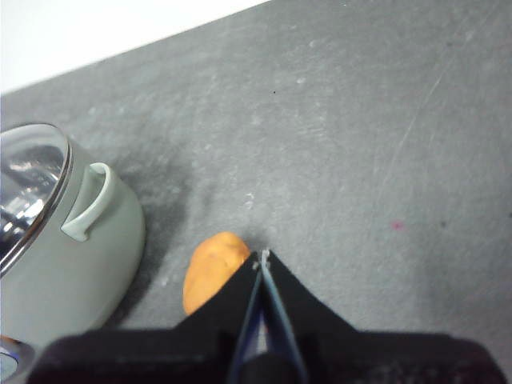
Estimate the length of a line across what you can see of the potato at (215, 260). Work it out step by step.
Actual size ≈ 7.0 cm
Edge pixels: (182, 298), (237, 235)
Size in the image = √((237 − 182)² + (298 − 235)²) = 84 px
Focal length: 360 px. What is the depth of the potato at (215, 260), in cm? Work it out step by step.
Distance from the camera = focal length × actual size ÷ size in the image = 360 × 7.0 ÷ 84 = 30.0 cm
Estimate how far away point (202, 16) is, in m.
0.726
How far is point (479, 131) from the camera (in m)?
0.350
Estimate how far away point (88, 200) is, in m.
0.324
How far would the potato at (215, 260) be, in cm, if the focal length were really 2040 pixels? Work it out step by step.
Distance from the camera = focal length × actual size ÷ size in the image = 2040 × 7.0 ÷ 84 = 170.0 cm
